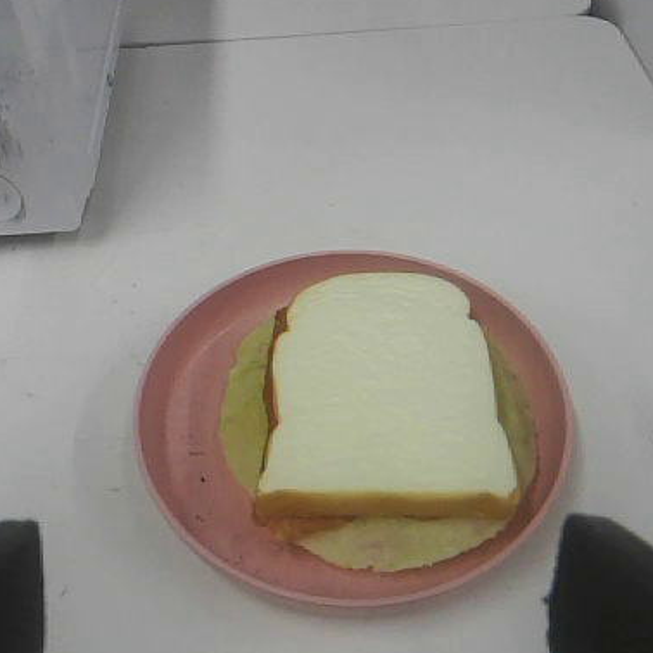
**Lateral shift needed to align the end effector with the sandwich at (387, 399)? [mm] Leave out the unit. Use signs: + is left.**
-46

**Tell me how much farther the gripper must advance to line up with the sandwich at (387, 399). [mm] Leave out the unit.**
255

